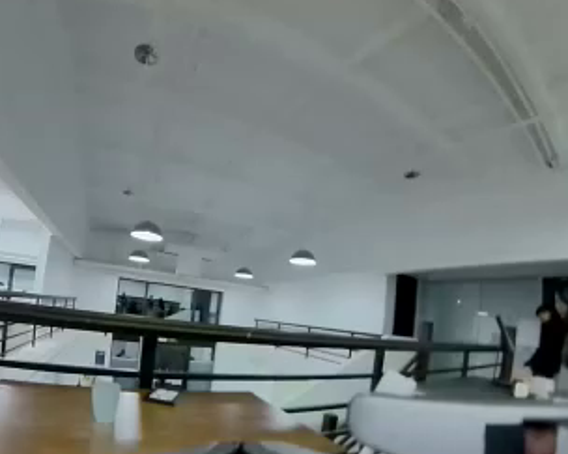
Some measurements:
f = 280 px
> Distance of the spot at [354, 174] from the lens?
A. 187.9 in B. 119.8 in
A.
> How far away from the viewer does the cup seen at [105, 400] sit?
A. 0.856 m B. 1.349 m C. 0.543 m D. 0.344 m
C.
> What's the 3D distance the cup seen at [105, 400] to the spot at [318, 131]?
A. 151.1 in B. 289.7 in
A.
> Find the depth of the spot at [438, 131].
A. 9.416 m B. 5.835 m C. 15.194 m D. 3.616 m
D.
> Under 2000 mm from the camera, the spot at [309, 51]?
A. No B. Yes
A.
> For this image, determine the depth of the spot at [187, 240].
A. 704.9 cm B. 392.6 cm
A.
